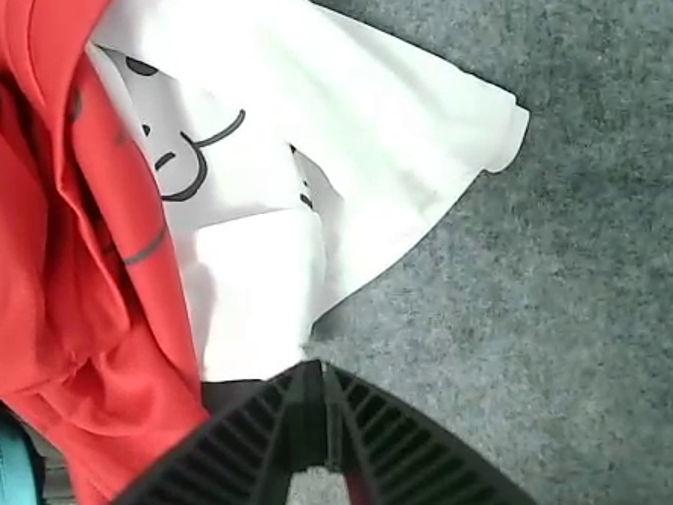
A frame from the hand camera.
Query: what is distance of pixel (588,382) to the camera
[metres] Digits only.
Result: 0.25
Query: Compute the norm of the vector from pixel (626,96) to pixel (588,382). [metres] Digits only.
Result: 0.11
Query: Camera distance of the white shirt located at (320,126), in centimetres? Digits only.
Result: 23
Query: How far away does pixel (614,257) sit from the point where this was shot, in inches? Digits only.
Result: 10
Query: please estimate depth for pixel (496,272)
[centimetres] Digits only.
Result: 26
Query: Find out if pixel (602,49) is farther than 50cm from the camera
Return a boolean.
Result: False
